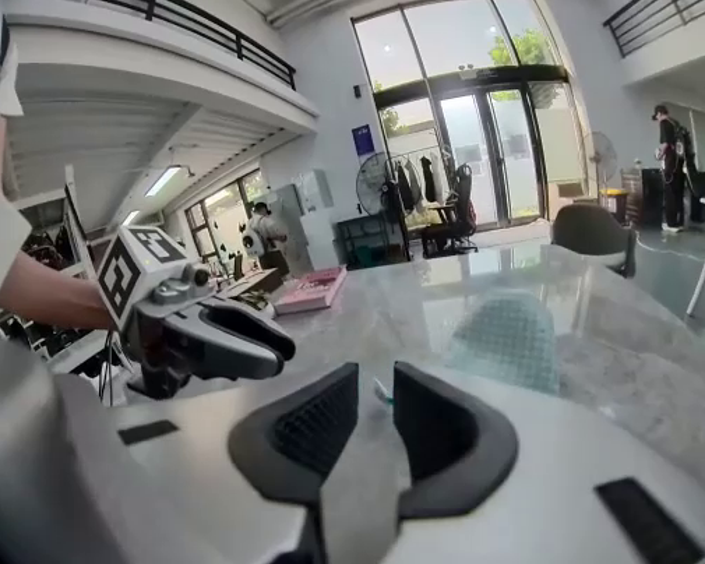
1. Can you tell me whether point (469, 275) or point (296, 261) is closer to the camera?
Point (469, 275)
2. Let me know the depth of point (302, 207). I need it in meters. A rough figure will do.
3.3 metres
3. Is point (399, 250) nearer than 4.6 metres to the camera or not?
Yes
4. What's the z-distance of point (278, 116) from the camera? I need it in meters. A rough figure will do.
2.2 metres
